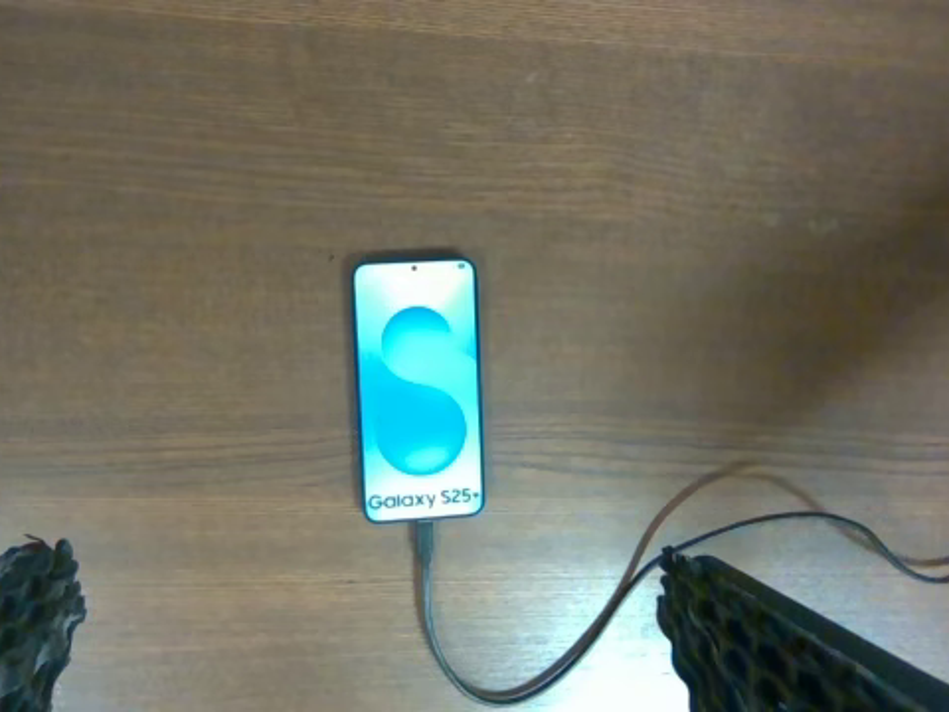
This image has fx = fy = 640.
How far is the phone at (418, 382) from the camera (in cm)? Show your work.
Actual span ≈ 15.7 cm
Edges: (413, 261), (425, 518)
Span in the image = √((425 − 413)² + (518 − 261)²) = 257 px
Depth = focal length × actual span ÷ span in the image = 640 × 15.7 ÷ 257 = 39.1 cm
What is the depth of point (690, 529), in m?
0.426
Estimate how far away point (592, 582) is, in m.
0.420
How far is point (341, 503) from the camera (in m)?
0.397
